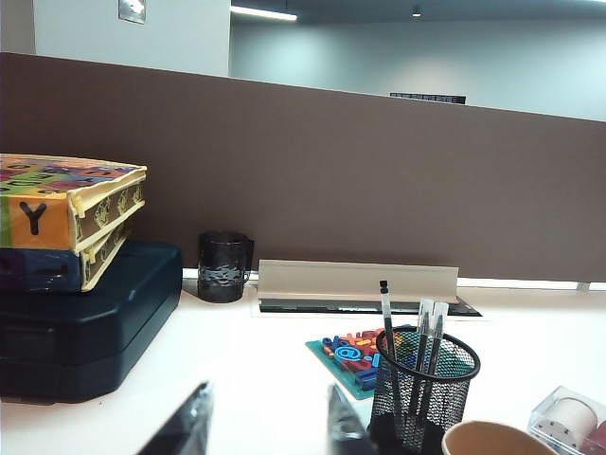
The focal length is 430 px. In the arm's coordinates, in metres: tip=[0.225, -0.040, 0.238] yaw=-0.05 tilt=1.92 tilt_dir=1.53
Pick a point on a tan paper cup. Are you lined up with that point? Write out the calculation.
Tan paper cup: at (468, 438)
Going straight down, the gripper lands: below the image
Offset right in the image ≈ 0.124 m
Offset up in the image ≈ 0.183 m
Image right, in the arm's axes = (cos(yaw), sin(yaw)) = (cos(-0.05), sin(-0.05)) = (0.999, -0.050)
Image up, in the arm's axes = (-sin(yaw), cos(yaw)) = (0.050, 0.999)
Move = offset right × image right + offset up × image up = 0.124 × (0.999, -0.050) + 0.183 × (0.050, 0.999) = (0.133, 0.177) m
New position = tip + move = (0.225, -0.040) + (0.133, 0.177) = (0.358, 0.137) m
Length of the move = √(0.133² + 0.177²) = 0.221 m
Lined up (within 0.02 m)? 0.221 ≥ 0.02, so no
